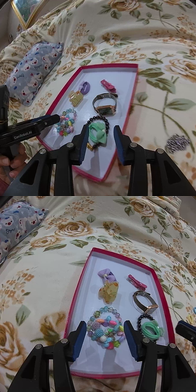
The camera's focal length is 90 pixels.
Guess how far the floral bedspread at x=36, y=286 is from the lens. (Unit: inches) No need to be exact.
7 inches
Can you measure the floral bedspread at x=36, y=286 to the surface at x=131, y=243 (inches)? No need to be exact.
18 inches
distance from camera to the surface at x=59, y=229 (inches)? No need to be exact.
14 inches
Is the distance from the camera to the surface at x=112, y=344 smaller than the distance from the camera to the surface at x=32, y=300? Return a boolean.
true
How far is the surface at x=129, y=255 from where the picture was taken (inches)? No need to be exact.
14 inches
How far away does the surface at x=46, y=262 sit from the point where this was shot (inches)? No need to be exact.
10 inches
